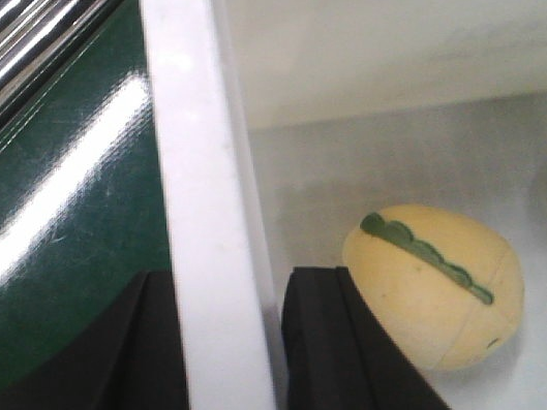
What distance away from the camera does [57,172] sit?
0.341 m

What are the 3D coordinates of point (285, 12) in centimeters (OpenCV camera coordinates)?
(0.5, -7.0, 18.3)

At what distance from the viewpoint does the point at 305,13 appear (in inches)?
7.45

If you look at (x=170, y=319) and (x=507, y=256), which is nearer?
(x=170, y=319)

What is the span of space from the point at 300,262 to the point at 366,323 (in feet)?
0.664

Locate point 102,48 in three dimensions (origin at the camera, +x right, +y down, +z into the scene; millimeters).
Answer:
(-129, -119, 373)

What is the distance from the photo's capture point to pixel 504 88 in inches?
13.25

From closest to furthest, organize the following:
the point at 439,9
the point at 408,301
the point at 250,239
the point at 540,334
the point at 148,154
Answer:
the point at 250,239 → the point at 439,9 → the point at 408,301 → the point at 540,334 → the point at 148,154

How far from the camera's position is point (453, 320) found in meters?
0.227

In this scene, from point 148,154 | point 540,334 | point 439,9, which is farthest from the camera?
point 148,154

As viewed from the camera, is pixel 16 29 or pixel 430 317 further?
pixel 16 29

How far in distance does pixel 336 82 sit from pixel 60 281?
210 millimetres

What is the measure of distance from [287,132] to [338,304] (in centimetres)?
24.3

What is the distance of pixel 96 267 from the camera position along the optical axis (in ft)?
1.066

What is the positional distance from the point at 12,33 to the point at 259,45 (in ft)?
0.910

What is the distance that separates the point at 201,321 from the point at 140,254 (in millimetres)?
260

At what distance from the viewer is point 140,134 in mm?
353

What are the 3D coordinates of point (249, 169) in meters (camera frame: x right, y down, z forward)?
(-0.005, -0.007, 0.098)

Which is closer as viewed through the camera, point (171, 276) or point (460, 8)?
point (171, 276)

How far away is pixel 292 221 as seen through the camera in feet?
0.993

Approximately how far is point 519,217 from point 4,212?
0.329m

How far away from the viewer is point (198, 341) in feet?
0.262

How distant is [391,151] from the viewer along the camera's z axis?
1.058ft
